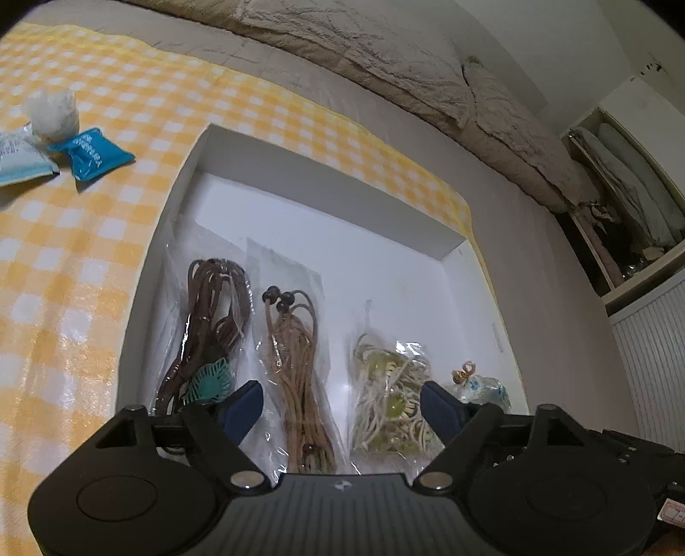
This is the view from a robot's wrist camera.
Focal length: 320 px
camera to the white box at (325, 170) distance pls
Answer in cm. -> 27.2 cm
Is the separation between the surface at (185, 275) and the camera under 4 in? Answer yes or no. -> No
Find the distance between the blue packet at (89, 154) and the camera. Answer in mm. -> 175 mm
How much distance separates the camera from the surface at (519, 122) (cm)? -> 85.6 cm
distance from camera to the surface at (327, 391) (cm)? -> 21.4 cm
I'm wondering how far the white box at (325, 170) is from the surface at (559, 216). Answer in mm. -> 1409 mm
